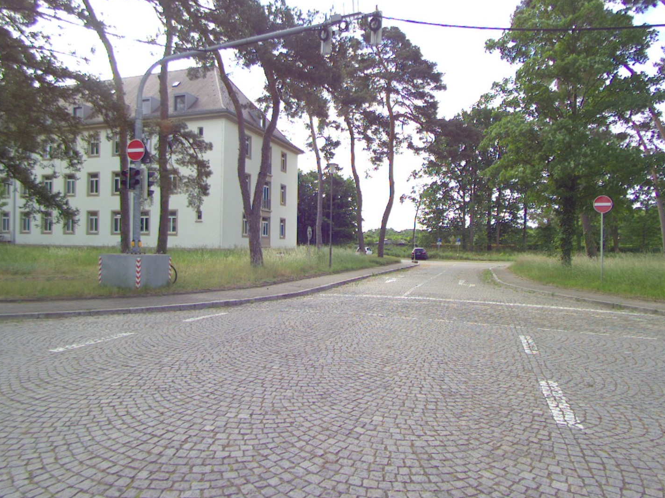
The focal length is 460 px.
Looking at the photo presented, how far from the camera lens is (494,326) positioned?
8784 mm

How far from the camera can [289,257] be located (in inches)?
806

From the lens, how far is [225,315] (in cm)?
904

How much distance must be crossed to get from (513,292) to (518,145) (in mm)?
9477

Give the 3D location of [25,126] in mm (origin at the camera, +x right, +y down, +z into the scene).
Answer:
(-10103, -3871, 14606)

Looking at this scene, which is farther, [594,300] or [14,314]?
[594,300]

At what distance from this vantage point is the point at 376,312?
32.3 feet

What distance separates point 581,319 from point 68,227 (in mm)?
45467

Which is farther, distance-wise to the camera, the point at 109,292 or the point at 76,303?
the point at 109,292

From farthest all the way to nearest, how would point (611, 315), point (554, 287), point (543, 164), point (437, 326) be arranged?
point (543, 164)
point (554, 287)
point (611, 315)
point (437, 326)

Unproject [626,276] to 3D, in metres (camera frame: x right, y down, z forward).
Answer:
(9.75, 0.87, 15.94)

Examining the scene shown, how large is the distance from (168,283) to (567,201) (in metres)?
18.5

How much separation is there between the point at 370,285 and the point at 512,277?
8382 millimetres

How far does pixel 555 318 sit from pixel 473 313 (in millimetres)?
1716

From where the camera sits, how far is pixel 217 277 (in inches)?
592

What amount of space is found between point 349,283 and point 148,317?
33.0 feet

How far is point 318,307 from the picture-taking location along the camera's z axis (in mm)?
10470

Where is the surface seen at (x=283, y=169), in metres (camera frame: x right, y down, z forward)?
(-5.43, -8.47, 50.47)

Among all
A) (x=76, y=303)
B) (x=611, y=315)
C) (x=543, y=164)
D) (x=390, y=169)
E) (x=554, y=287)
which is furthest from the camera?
(x=390, y=169)

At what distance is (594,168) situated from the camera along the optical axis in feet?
70.2

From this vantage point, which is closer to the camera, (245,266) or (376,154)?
(245,266)

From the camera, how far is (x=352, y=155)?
47571mm

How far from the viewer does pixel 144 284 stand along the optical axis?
41.1 ft
